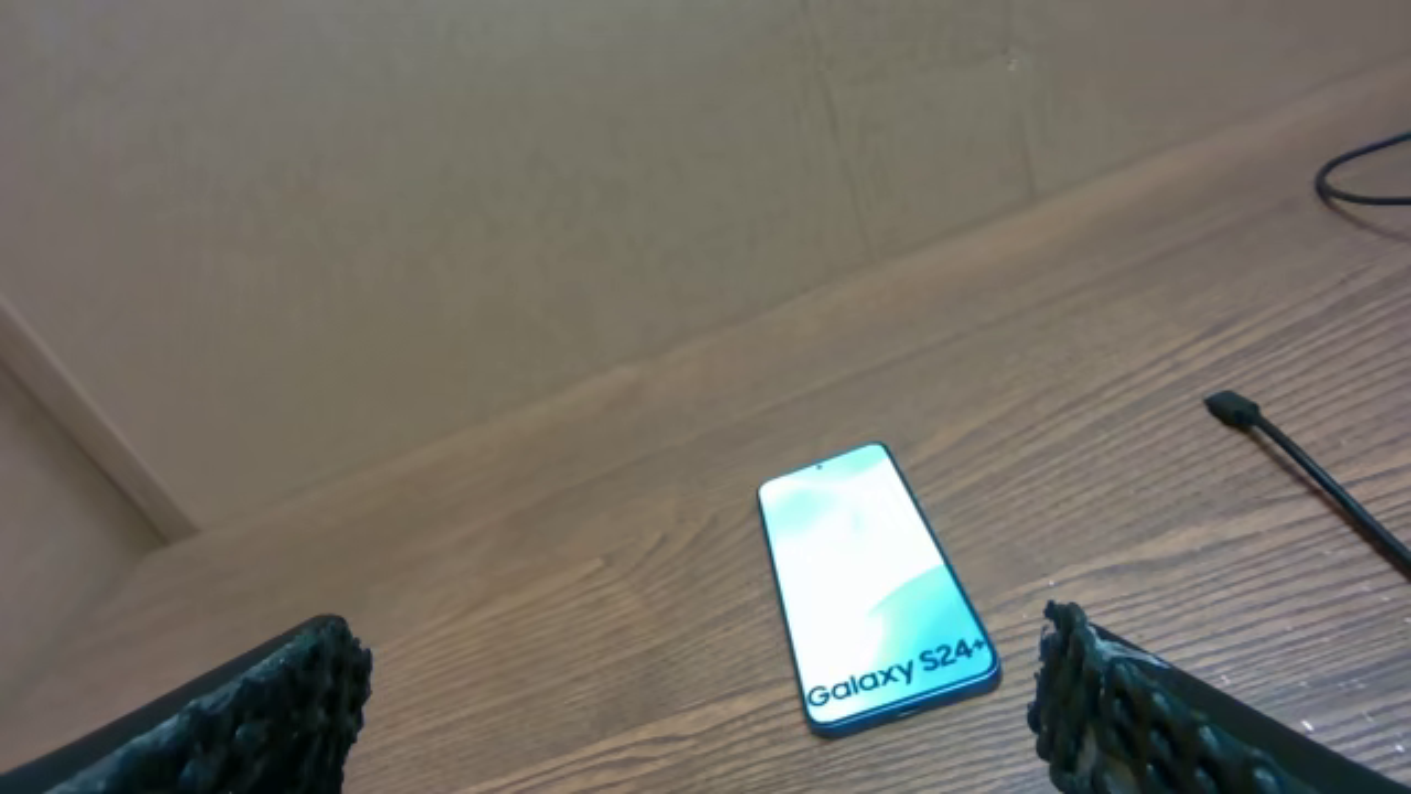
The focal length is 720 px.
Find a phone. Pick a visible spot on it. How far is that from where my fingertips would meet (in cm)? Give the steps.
Where the fingertips would meet: pixel (700, 651), depth ≈ 9.5 cm
Phone: pixel (889, 640), depth ≈ 28.3 cm
Forward = object depth - fingertip depth = 28.3 - 9.5 = 18.8 cm
Right of the fingertips ≈ 7.3 cm
Down from the fingertips ≈ 6.2 cm
Straight-line distance = √(forward² + right² + down²) = √(18.8² + 7.3² + 6.2²) = 21.1 cm
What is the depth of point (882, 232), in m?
0.613
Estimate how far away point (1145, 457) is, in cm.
32.5
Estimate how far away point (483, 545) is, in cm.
47.1
